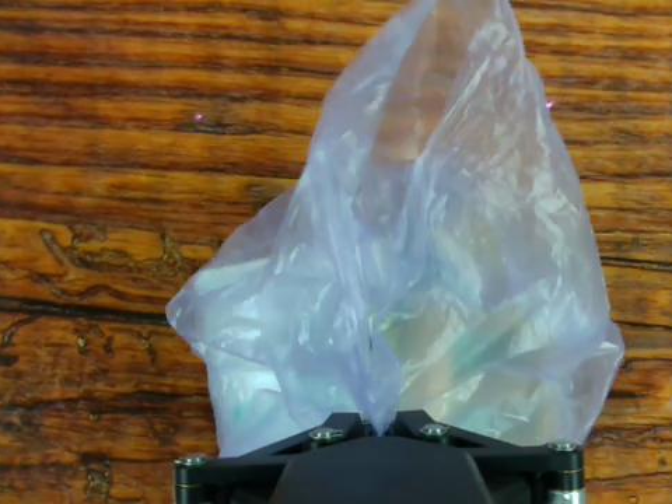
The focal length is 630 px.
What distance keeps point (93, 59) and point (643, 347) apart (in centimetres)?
42.6

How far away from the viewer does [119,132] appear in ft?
1.44

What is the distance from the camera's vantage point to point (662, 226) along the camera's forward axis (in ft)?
1.42

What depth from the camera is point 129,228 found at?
1.441 feet

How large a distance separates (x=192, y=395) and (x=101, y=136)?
0.606 ft

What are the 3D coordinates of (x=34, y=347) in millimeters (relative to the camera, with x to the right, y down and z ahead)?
(-201, 64, 440)

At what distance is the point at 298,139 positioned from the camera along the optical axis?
1.433ft

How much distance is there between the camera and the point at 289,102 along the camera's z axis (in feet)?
1.43

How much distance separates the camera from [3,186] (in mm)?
440

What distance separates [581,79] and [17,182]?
0.39 metres

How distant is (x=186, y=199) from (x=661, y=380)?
0.35 m

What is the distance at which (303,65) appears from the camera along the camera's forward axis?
0.44 m

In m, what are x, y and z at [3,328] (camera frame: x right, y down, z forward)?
(-0.221, 0.051, 0.441)

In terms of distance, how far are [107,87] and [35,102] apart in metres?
0.05

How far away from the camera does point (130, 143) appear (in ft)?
1.44

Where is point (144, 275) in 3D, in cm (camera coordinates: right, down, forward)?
(-12.9, 1.6, 43.9)

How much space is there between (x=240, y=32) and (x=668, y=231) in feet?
1.07

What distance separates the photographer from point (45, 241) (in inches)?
17.33
